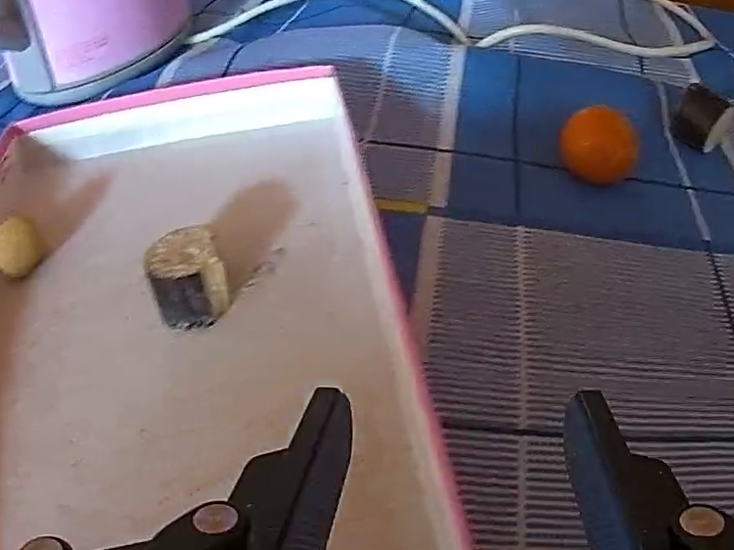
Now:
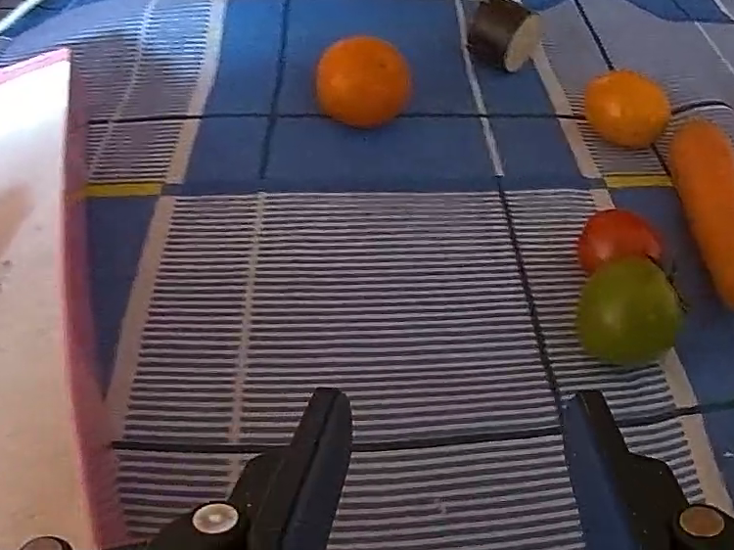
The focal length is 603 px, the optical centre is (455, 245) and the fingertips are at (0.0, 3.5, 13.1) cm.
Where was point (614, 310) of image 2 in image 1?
out of view
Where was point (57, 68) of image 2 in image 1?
[323, 81]
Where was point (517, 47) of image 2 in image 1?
[715, 132]
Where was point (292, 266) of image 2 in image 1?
[552, 290]
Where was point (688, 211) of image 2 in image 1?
out of view
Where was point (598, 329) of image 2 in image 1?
out of view
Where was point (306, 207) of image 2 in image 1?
[558, 244]
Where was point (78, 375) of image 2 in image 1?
[414, 355]
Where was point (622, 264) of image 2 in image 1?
out of view
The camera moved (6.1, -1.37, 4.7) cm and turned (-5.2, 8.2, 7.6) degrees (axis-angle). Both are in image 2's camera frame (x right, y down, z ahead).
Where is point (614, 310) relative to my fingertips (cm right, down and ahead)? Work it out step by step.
Same point in image 1: out of view, so can't triangulate
Depth by eye ≈ 17.2 cm
Right of the camera ≈ 4.7 cm
Down from the camera ≈ 1.9 cm
From the fingertips = (right, down, depth) - fingertips = (4.7, 1.9, 17.2) - (0.0, 3.5, 13.1) = (4.7, -1.6, 4.1) cm
Between the fingers? no
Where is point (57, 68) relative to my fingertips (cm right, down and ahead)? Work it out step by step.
Same point in image 1: (323, 81)
Lens distortion: too large to triangulate
Depth by eye ≈ 22.2 cm
Right of the camera ≈ -18.1 cm
Down from the camera ≈ -8.1 cm
From the fingertips = (right, down, depth) - fingertips = (-18.1, -8.1, 22.2) - (0.0, 3.5, 13.1) = (-18.1, -11.6, 9.1) cm
Between the fingers? no
